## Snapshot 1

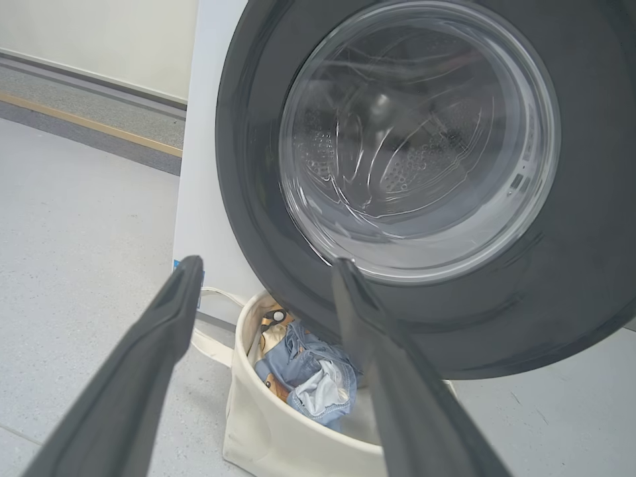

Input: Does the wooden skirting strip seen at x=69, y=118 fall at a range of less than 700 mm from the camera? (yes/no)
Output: No.
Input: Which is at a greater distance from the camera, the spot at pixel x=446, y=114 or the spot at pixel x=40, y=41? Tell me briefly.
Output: The spot at pixel x=40, y=41 lies farther out.
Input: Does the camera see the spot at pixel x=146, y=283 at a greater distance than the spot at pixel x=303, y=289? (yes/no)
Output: Yes.
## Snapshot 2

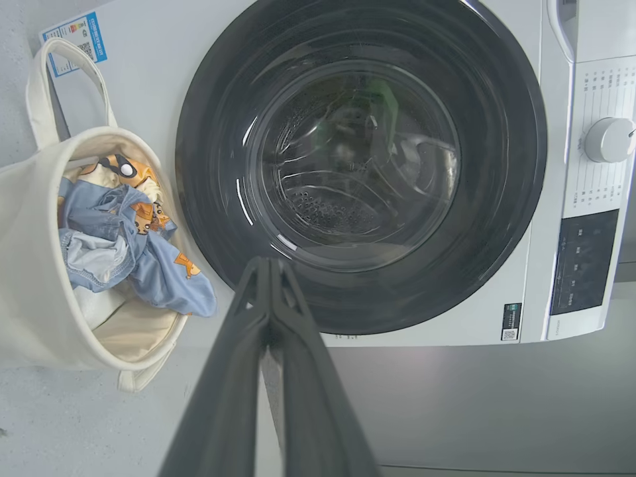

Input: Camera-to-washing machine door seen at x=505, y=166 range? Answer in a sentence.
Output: The camera is 435 mm from the washing machine door seen at x=505, y=166.
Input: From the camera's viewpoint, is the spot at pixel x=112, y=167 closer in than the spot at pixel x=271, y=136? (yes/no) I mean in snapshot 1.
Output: No.
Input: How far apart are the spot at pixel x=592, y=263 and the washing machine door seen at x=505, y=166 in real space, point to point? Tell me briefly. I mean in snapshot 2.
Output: Around 239 mm, point to point.
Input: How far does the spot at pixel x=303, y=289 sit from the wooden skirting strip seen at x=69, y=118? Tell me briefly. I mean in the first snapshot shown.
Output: ~1347 mm
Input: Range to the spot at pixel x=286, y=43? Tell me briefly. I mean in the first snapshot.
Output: About 392 mm.
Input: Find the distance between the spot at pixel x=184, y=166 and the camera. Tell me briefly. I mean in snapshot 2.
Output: Close to 455 mm.
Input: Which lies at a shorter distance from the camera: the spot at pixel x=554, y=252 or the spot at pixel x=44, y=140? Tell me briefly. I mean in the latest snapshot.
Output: That's the spot at pixel x=44, y=140.
